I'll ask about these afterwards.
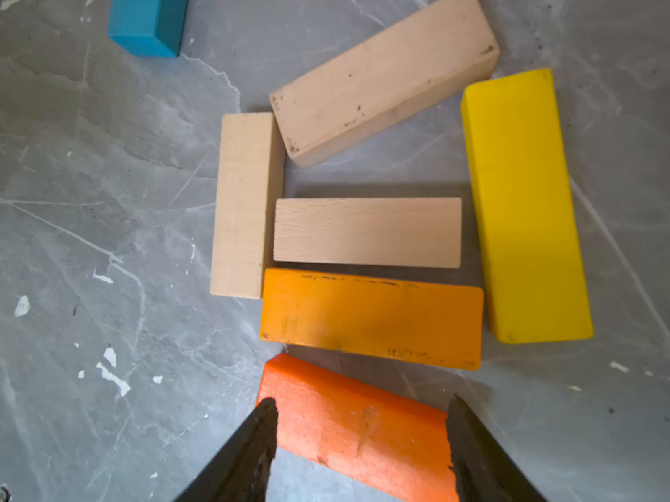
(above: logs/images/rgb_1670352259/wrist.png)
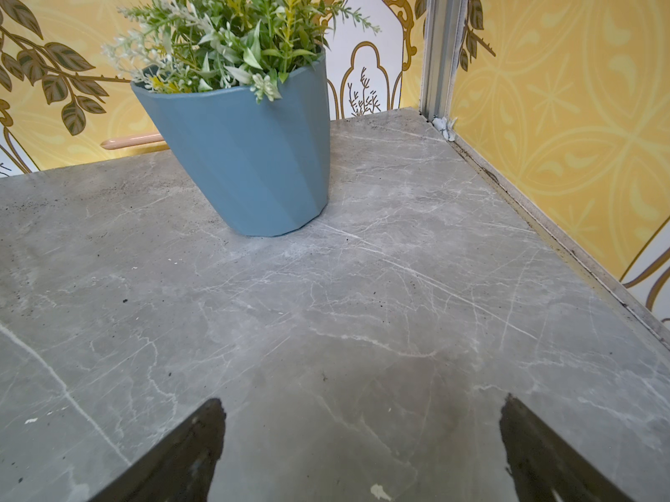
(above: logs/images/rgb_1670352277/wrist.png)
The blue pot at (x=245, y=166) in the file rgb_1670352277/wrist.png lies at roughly 21 centimetres from the camera.
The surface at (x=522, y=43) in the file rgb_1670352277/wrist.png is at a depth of 30 centimetres.
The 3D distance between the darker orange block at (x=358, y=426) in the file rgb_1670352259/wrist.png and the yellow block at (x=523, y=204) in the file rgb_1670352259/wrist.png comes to 10 centimetres.
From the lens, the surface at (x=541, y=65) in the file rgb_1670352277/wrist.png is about 29 centimetres away.
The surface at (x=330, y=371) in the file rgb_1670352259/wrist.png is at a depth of 12 centimetres.
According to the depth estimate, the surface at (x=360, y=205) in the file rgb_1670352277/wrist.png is 30 centimetres from the camera.
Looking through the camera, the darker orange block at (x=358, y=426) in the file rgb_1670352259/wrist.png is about 11 centimetres away.
